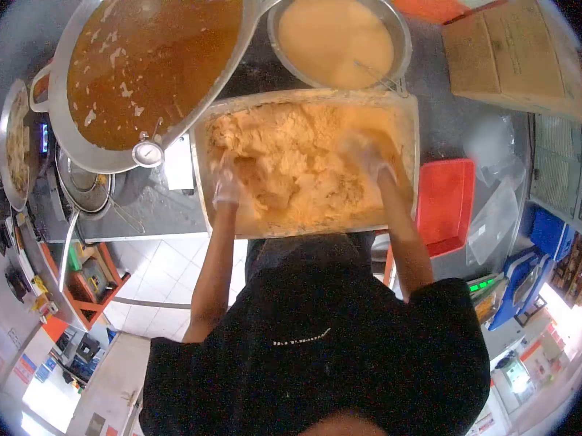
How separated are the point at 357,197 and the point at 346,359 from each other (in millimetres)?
424

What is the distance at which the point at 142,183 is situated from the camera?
0.63 m

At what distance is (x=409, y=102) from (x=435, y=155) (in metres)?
0.26

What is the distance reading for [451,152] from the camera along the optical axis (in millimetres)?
593

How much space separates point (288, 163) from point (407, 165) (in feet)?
0.99

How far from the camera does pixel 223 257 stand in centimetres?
42.7

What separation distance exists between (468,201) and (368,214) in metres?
0.50

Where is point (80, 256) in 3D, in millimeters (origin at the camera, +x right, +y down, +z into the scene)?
(-1691, 322, 1177)

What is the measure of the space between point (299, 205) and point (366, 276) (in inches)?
10.50

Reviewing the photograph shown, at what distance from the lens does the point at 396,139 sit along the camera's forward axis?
530 mm

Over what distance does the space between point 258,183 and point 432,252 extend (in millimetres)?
651

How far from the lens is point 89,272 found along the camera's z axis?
129.7 cm

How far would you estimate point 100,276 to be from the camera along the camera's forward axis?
4.624ft

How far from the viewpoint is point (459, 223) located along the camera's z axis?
686 millimetres

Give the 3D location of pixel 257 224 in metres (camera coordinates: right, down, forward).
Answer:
(-0.086, 0.016, 0.577)

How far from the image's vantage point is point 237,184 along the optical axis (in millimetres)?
458

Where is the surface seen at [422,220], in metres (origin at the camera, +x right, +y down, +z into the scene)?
(0.424, 0.012, 0.635)

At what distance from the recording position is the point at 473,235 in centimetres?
72.6
